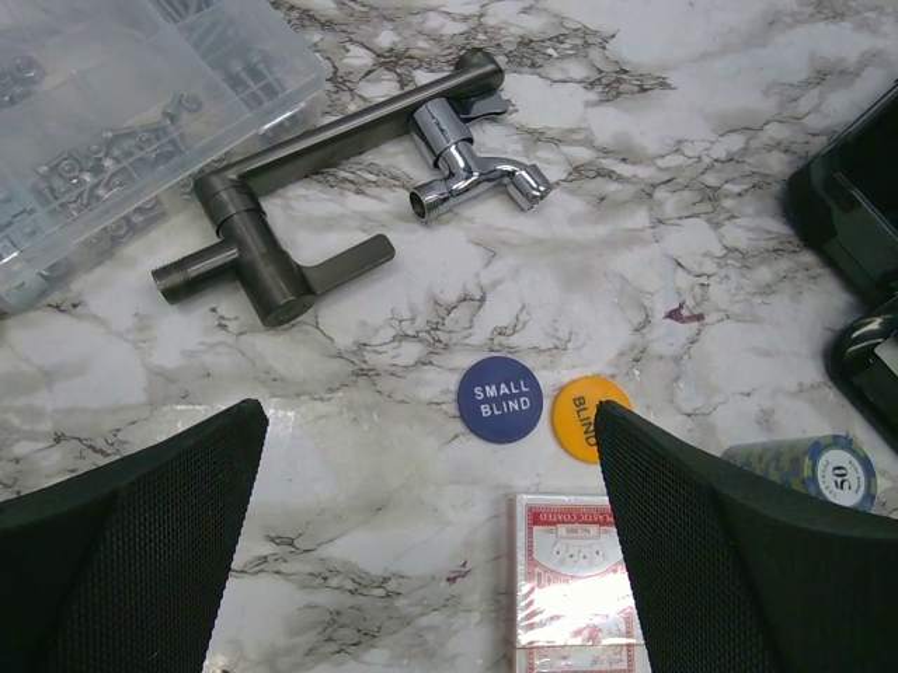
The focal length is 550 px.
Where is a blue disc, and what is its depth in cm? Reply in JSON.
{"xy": [500, 393], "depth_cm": 30.2}
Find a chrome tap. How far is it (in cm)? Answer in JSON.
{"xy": [441, 133], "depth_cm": 31.1}
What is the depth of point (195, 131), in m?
0.281
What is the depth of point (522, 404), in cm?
30.2
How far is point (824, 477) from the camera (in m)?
0.256
